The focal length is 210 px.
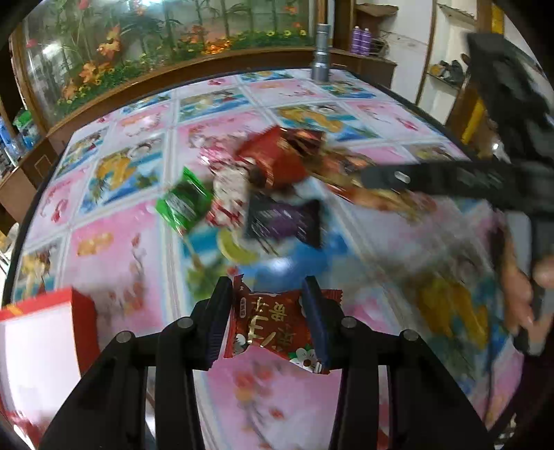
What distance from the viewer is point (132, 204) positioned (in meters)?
0.190

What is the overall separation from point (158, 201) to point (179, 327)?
13.1cm

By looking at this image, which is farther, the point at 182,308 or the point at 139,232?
the point at 139,232

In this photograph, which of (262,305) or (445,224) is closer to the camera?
(262,305)

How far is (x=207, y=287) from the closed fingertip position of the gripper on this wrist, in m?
0.042

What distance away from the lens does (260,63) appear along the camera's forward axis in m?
0.967

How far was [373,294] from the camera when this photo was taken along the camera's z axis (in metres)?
0.131

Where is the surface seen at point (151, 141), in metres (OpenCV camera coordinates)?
(-0.170, -0.126, 0.264)

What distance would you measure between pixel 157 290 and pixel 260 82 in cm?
44.7

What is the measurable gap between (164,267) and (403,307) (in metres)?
0.181

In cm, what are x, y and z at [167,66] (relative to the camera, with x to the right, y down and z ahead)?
(-54.0, -87.0, 81.9)

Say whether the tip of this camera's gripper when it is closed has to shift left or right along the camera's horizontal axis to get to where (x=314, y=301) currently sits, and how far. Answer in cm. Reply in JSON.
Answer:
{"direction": "right", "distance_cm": 2.2}

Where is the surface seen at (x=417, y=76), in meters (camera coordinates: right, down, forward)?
(1.006, -1.008, 0.881)

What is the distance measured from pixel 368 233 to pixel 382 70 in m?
1.606

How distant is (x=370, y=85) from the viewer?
1.371ft

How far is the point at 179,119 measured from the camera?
29.8 centimetres

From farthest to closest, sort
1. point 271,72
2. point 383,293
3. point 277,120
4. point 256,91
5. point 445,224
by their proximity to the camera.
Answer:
point 271,72
point 256,91
point 277,120
point 445,224
point 383,293

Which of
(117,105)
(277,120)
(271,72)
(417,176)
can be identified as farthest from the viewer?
(117,105)

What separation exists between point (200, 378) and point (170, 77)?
1.226m

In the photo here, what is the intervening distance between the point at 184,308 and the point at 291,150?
15.1 cm

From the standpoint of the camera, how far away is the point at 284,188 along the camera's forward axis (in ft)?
0.626

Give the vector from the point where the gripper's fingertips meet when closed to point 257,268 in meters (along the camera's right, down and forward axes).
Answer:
(-0.006, -0.006, 0.018)

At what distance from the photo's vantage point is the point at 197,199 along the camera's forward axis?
0.553 ft

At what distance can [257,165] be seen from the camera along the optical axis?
0.577ft

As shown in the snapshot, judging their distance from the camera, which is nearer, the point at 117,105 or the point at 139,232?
the point at 139,232

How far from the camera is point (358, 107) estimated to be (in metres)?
0.312

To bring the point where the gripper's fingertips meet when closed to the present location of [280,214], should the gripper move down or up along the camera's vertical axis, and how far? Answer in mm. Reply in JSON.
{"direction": "up", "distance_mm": 43}
